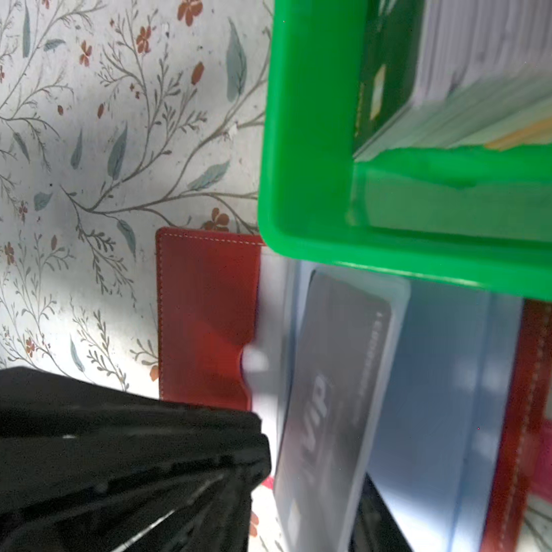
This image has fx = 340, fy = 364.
Calculate the end-effector-frame translation, excluding approach, that aligns the gripper with the red card holder located at <207, 268>. Answer in centimeters. Answer in a sentence. The sideways and vertical offset from the gripper's axis to the red card holder located at <207, 268> is 3.8 cm left and 3.1 cm up.
How far should the end effector advance along its axis to be level with the red card holder located at <207, 268>, in centimeters? Answer in a sentence. Counting only the direction the gripper points, the red card holder located at <207, 268> is ahead of the jaw tips by 7.3 cm.
